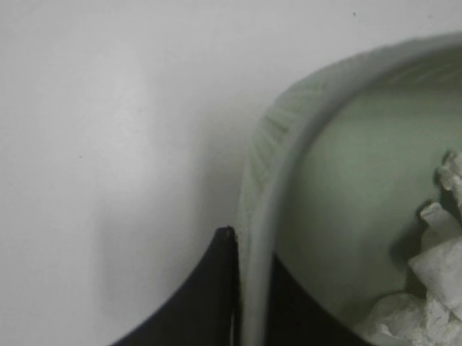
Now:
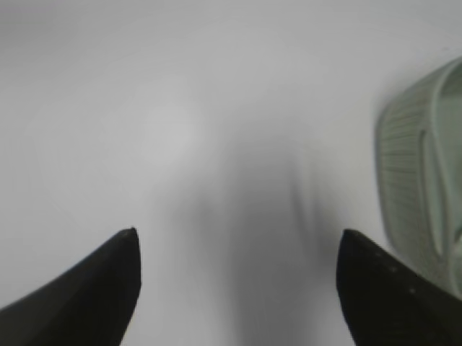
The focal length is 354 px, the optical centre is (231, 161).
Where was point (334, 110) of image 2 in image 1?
[220, 88]
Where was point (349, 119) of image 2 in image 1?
[239, 103]
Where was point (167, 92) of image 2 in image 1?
out of view
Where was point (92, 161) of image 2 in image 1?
out of view
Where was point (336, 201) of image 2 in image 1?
[210, 217]
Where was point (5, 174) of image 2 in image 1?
out of view
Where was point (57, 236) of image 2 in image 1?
out of view
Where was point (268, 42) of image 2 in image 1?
out of view
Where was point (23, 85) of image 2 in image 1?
out of view
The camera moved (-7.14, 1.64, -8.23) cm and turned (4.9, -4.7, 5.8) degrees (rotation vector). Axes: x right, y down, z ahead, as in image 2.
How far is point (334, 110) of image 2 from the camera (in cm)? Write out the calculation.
Same point in image 1: (220, 88)
Lens distortion: small
Without the rotation = (220, 88) rotated by (-4.9, 4.7, -5.8) degrees = (243, 119)
Disparity in x = 243 - 334 = -91 px
Pixels from centre = 243 - 231 = 12 px
Depth = (focal length × move right - pixels from centre × move ahead) / disparity = (354 × (-7.14) - 12 × (-8.23)) / (-91) = (-2527.56 - (-98.76)) / (-91) = -2428.8 / (-91) = 26.7 cm
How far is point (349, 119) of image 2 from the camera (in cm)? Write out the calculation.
Same point in image 1: (239, 103)
Lens distortion: small
Without the rotation = (239, 103) rotated by (-4.9, 4.7, -5.8) degrees = (264, 132)
Disparity in x = 264 - 349 = -85 px
Pixels from centre = 264 - 231 = 33 px
Depth = (focal length × move right - pixels from centre × move ahead) / disparity = (354 × (-7.14) - 33 × (-8.23)) / (-85) = (-2527.56 - (-271.59)) / (-85) = -2255.97 / (-85) = 26.5 cm
